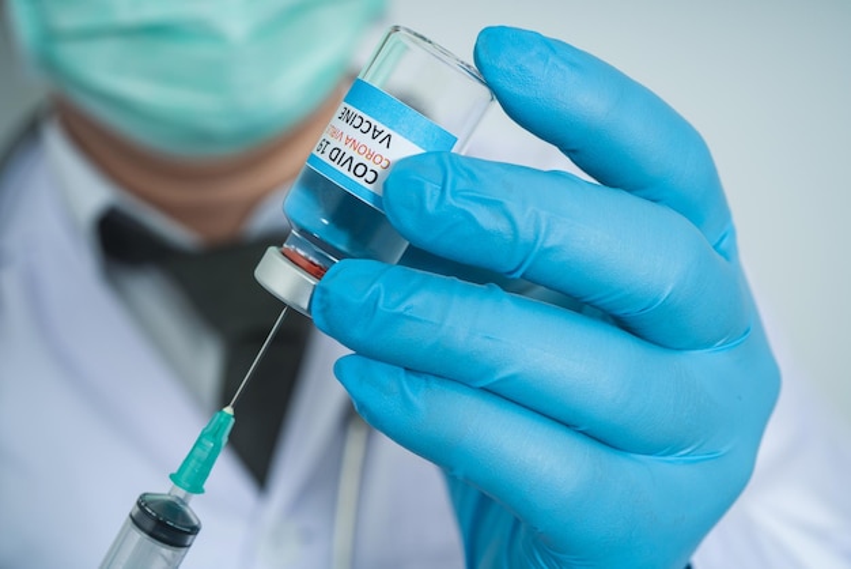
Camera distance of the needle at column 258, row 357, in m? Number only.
0.266
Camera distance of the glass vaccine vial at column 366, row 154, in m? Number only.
0.241
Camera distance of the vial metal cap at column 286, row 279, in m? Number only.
0.249
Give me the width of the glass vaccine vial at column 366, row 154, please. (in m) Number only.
0.027
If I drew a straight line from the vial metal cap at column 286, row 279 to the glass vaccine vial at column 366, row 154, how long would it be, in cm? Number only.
2.9
